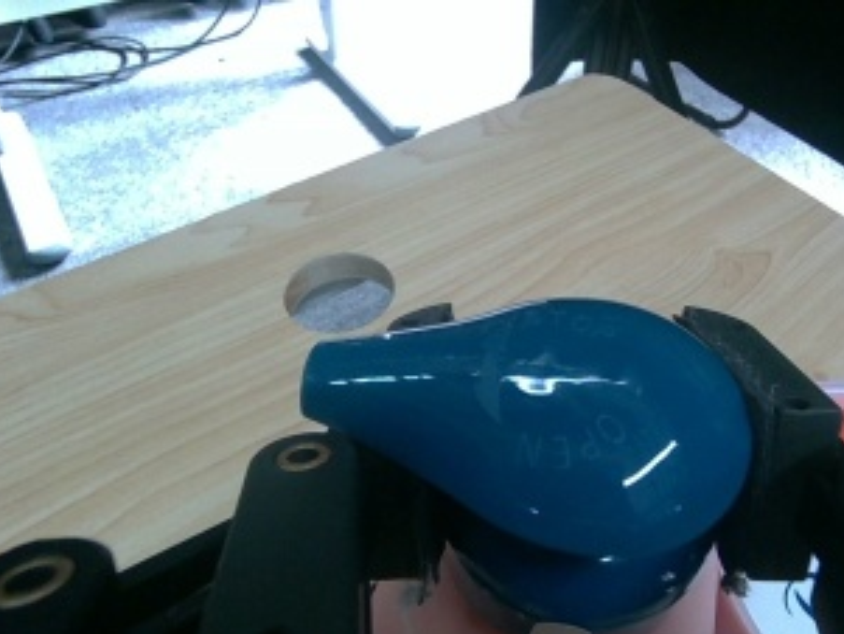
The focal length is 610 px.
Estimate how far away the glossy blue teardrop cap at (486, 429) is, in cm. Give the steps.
Actual size ≈ 5.1 cm
Endpoints: (332, 429), (747, 429)
Size in pixels = 747 - 332 = 415 px
Distance = focal length × actual size / size in pixels = 610 × 5.1 / 415 = 7.5 cm
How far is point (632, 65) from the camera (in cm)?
127.7
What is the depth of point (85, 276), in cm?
28.1
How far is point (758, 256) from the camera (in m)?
0.311
